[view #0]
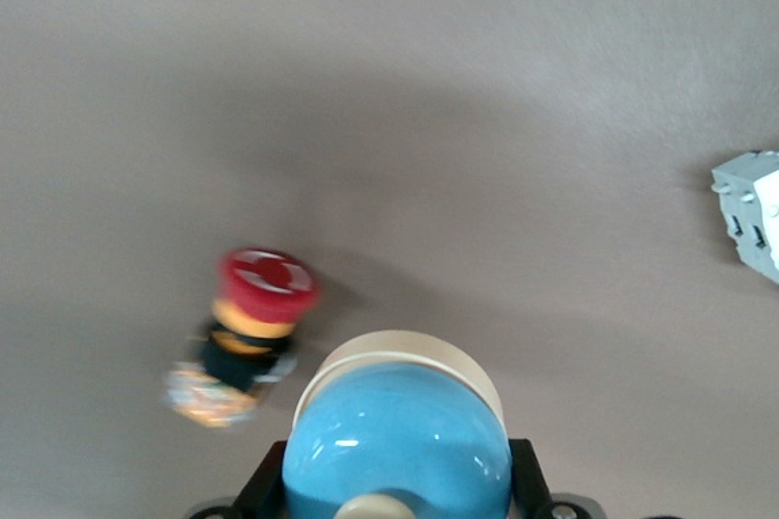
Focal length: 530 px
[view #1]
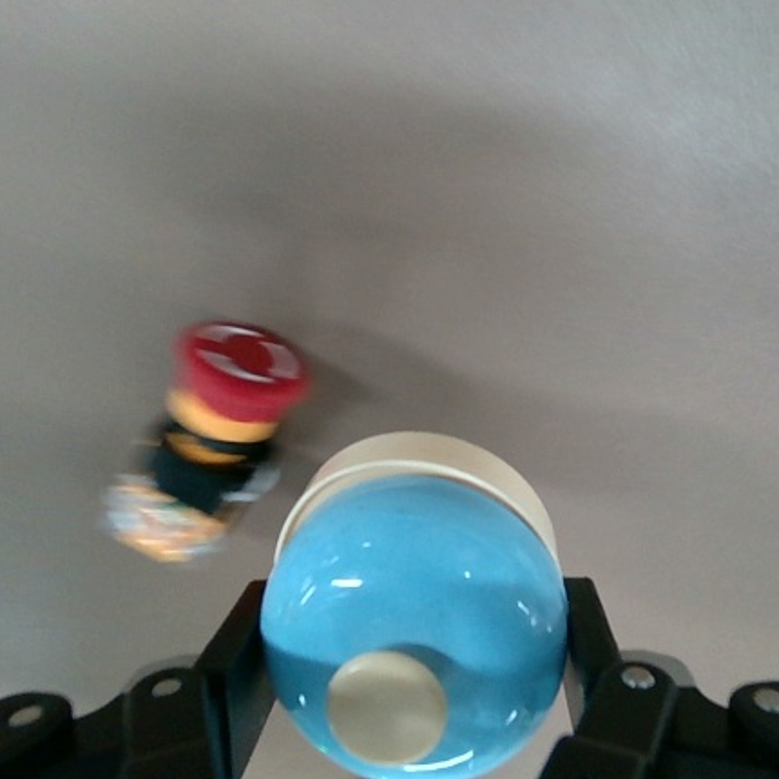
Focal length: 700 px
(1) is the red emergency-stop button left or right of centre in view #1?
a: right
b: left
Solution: b
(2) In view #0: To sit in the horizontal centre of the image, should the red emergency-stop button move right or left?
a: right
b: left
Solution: a
